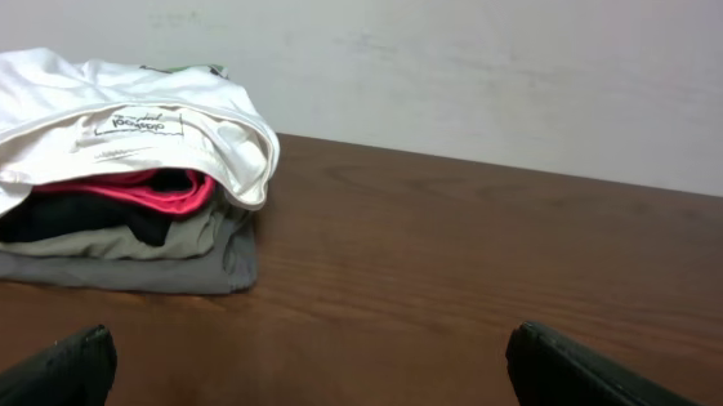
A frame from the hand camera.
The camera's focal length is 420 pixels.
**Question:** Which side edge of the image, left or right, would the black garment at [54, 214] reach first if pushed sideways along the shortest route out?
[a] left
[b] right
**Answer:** [a] left

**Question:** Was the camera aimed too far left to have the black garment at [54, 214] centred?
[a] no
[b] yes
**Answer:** [a] no

